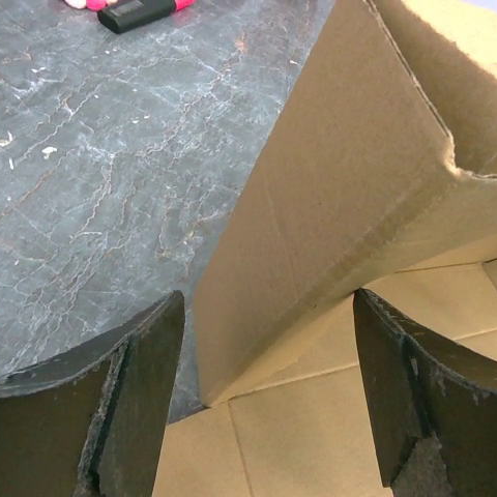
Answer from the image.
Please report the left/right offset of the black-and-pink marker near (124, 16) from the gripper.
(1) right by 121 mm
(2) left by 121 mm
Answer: (2) left by 121 mm
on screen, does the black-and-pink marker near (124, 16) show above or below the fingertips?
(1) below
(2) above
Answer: (2) above
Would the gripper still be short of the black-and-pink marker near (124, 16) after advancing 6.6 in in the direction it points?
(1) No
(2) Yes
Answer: (2) Yes
